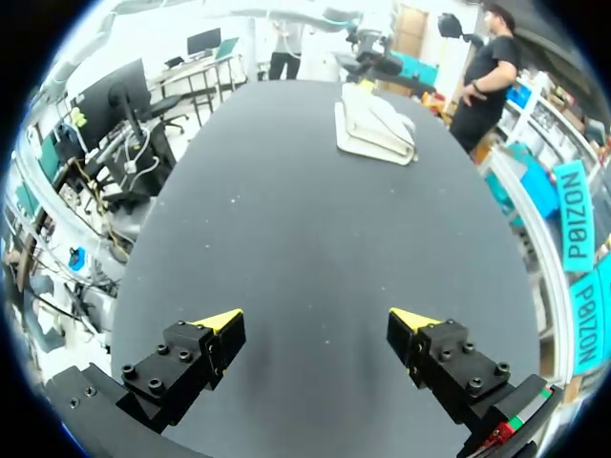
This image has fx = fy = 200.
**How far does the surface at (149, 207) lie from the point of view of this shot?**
73.5 cm

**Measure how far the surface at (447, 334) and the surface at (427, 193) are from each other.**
29.5 cm

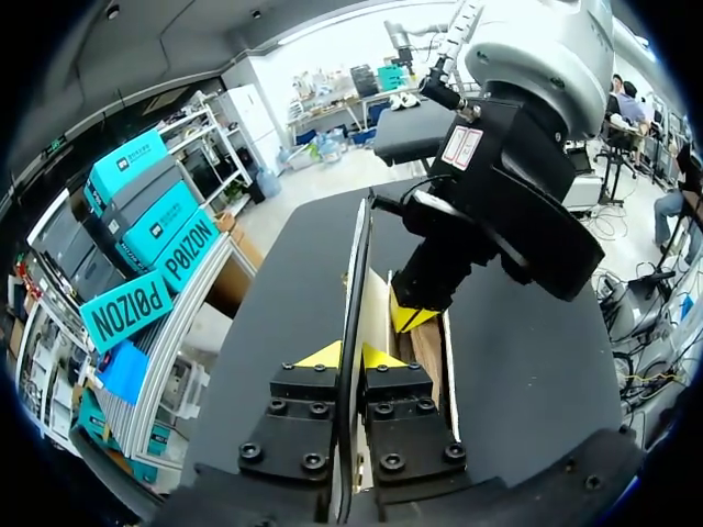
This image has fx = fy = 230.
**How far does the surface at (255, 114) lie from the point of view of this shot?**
340.5 cm

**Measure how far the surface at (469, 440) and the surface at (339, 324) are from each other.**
26.7 cm

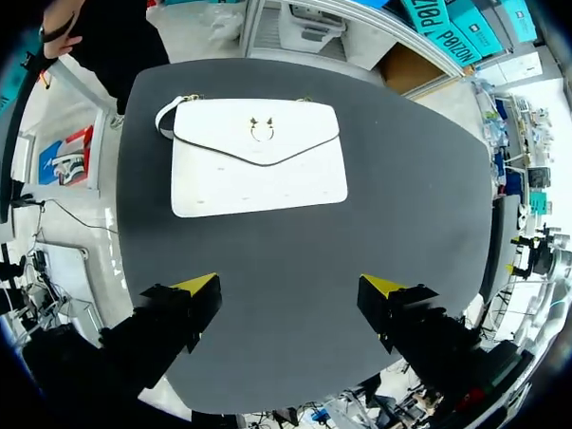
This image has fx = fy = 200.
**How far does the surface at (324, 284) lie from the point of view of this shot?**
30.1 cm

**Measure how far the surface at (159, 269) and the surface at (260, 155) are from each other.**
20.6 cm

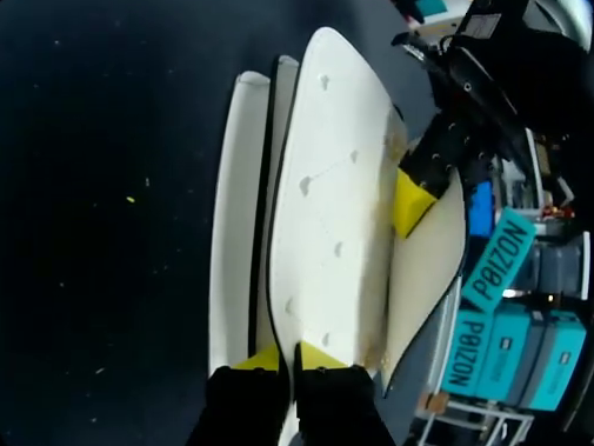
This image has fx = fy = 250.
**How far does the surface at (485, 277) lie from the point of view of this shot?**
65.3 cm

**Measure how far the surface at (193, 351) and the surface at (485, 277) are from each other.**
88.9 cm

